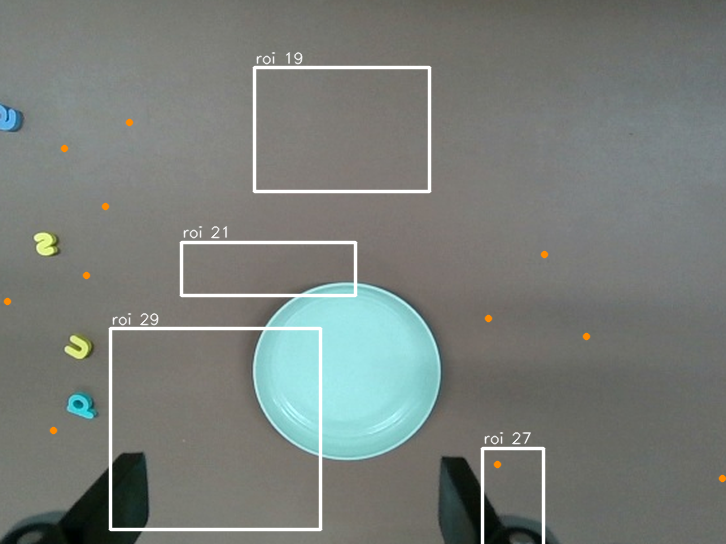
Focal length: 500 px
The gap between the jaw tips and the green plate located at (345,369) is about 15.3 in.
